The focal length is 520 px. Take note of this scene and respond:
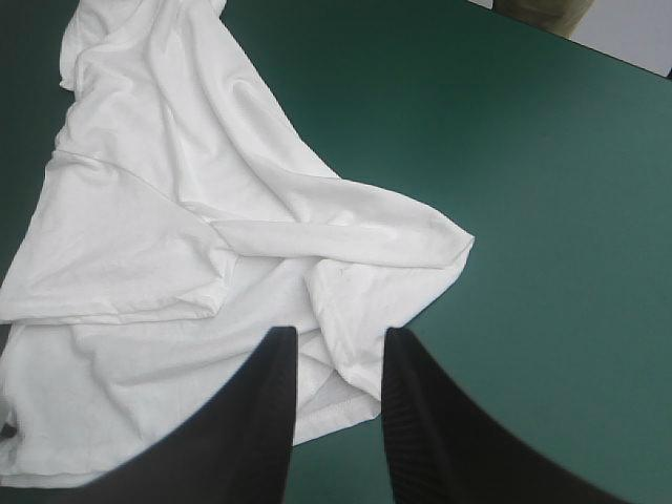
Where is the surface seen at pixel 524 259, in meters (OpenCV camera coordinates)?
(0.170, 0.029, 0.468)

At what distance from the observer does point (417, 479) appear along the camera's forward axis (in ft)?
0.270

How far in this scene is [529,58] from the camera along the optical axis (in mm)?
575

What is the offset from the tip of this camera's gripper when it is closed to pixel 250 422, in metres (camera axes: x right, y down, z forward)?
(-0.014, -0.003, -0.044)

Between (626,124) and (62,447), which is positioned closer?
(62,447)

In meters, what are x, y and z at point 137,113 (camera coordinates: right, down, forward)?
(-0.193, -0.111, 0.509)

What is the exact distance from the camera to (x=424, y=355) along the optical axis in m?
0.101

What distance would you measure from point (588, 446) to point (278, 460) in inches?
15.27

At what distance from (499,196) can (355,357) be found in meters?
0.209

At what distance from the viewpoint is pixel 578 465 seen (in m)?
0.395

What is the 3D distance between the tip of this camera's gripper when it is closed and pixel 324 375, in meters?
0.311

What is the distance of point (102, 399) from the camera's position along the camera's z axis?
40.7 cm

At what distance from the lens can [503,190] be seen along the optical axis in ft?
1.642

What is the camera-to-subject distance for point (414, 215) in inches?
18.81

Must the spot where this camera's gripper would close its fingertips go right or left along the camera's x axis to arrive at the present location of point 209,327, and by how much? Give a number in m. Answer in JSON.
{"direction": "left", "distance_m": 0.107}

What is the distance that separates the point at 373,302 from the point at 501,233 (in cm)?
13.9

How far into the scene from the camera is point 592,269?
0.466 meters

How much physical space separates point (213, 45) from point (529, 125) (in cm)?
33.3

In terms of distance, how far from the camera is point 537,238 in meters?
0.478

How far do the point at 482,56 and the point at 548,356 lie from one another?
12.91 inches

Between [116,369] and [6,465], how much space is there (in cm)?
9.5

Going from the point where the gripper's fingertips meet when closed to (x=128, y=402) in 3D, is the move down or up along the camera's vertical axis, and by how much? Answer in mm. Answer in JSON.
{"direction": "down", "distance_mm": 104}

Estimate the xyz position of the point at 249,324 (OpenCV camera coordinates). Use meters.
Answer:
(-0.072, 0.082, 0.435)
